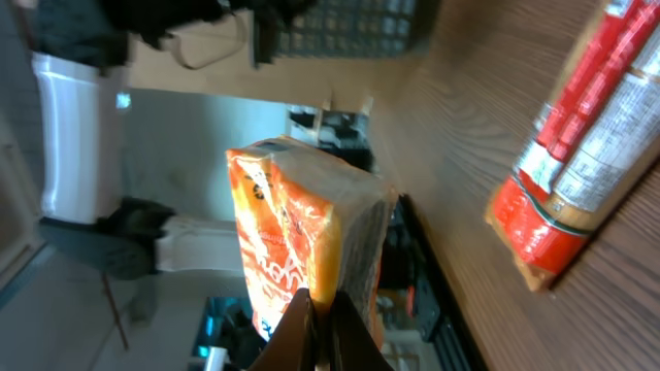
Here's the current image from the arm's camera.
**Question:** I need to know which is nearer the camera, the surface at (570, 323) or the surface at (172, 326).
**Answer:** the surface at (570, 323)

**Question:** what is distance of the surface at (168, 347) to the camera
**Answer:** 3675 millimetres

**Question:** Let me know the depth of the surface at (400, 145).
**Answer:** 650 millimetres

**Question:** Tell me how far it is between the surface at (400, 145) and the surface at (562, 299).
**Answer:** 435 millimetres

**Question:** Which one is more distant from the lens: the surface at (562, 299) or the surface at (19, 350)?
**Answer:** the surface at (19, 350)

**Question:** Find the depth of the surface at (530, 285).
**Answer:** 257 millimetres

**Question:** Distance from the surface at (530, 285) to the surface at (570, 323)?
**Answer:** 33 millimetres

